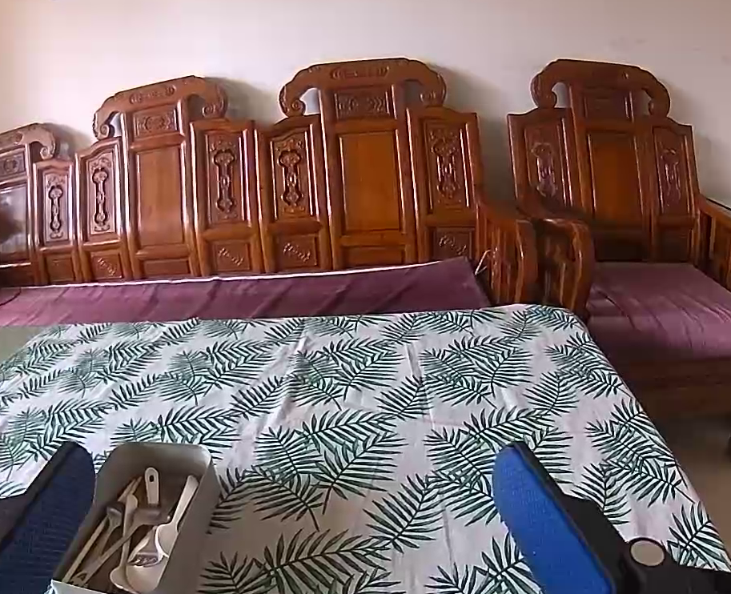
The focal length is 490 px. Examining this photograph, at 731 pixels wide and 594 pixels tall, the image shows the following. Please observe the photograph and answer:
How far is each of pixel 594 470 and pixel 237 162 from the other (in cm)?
137.6

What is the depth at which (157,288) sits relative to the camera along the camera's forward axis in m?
1.464

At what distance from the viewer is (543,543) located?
0.095 m

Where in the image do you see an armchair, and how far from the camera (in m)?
(656, 251), 1.445 m

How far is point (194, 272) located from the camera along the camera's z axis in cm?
157.7

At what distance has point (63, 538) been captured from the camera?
0.280 ft

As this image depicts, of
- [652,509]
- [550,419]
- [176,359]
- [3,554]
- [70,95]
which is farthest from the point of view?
[70,95]

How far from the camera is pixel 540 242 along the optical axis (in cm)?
104.0

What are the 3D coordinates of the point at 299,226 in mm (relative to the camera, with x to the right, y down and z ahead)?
(-206, -223, 1532)

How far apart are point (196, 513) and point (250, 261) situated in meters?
1.208

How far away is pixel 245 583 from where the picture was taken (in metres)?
0.381

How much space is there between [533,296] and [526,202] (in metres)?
0.524

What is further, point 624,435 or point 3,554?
point 624,435

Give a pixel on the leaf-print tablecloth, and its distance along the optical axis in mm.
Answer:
(376,411), 636 mm

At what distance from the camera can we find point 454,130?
145.9cm

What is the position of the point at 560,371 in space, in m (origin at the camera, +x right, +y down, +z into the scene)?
(0.296, 0.108, 0.699)

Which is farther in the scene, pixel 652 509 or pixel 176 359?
pixel 176 359

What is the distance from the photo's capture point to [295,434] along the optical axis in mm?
595

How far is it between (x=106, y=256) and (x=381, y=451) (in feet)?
4.700
